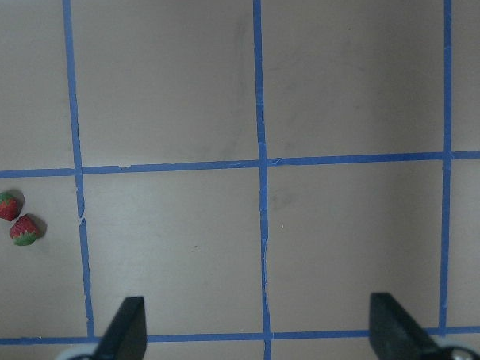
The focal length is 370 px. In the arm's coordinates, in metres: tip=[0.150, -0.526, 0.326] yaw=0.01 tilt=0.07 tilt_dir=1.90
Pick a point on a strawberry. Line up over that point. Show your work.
Strawberry: at (5, 208)
Where the gripper would land: (245, 206)
Offset right in the image ≈ -0.306 m
Offset up in the image ≈ 0.005 m
Image right, in the arm's axes = (cos(yaw), sin(yaw)) = (cos(0.01), sin(0.01)) = (1.000, 0.010)
Image up, in the arm's axes = (-sin(yaw), cos(yaw)) = (-0.010, 1.000)
Move = offset right × image right + offset up × image up = -0.306 × (1.000, 0.010) + 0.005 × (-0.010, 1.000) = (-0.306, 0.002) m
Target = tip + move = (0.150, -0.526) + (-0.306, 0.002) = (-0.156, -0.524) m
Length of the move = √((-0.306)² + 0.002²) = 0.306 m
Lined up before the move (within 0.02 m)? 0.306 ≥ 0.02, so no
